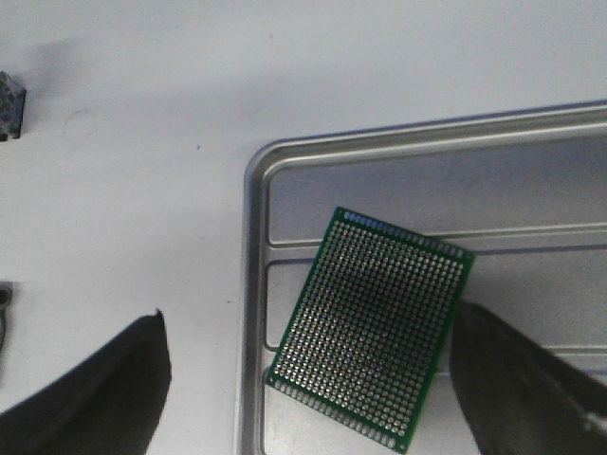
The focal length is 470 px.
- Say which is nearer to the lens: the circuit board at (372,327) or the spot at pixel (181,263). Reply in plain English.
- Should be the circuit board at (372,327).
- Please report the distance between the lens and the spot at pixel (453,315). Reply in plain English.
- Around 0.183 m.
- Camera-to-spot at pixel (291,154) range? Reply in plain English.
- 0.219 m from the camera.
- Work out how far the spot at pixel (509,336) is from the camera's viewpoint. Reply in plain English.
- Estimated at 0.094 m.
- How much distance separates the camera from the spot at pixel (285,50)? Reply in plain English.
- It's roughly 0.243 m from the lens.
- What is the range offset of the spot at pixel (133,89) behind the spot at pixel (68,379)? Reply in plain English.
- Depth difference is 0.178 m.
